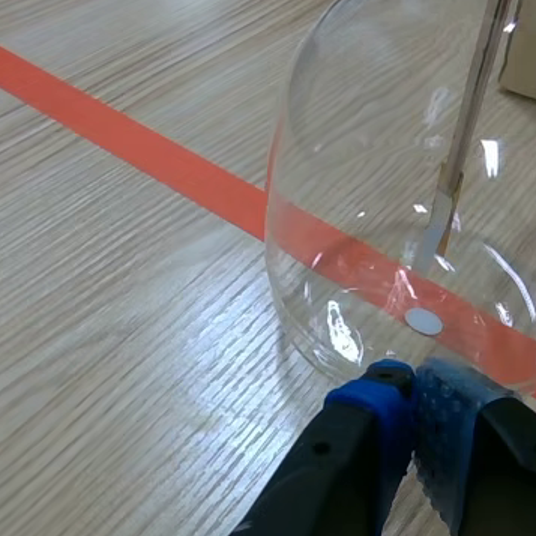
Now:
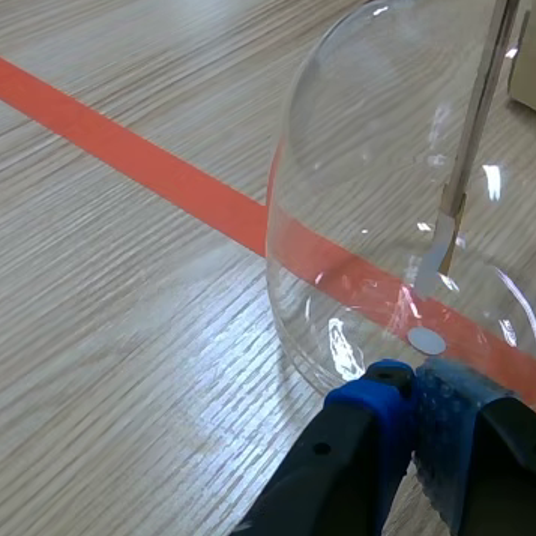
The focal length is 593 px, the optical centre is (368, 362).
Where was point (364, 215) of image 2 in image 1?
[361, 197]
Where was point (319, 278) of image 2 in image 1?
[316, 260]
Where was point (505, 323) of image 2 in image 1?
[501, 305]
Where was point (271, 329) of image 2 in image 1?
[269, 310]
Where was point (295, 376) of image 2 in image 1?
[294, 355]
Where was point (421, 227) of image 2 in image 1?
[417, 209]
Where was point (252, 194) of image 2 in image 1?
[249, 177]
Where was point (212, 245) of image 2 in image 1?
[210, 228]
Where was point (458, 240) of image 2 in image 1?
[455, 220]
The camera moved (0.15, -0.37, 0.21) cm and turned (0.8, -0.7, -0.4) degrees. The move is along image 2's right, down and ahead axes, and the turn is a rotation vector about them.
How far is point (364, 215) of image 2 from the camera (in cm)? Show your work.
In image 1: (361, 197)
Lens distortion: small
Corrected for the turn = (361, 197) rotated by (-0.8, 0.7, 0.4) degrees = (369, 206)
Parallax in y = 206 - 215 = -9 px, too small to triangulate
Estimated depth ≈ 20.8 cm
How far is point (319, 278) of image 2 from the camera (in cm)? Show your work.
In image 1: (316, 260)
Lens distortion: small
Corrected for the turn = (316, 260) rotated by (-0.8, 0.7, 0.4) degrees = (324, 268)
Parallax in y = 268 - 278 = -10 px
Pixels from centre = 268 - 362 = -94 px
Depth = (focal length · move down - pixels from centre · move ahead) / parallax = (593 · (-0.37) - (-94) · 0.21) / (-10) = (-219.41 - (-19.74)) / (-10) = -199.67 / (-10) = 20.0 cm
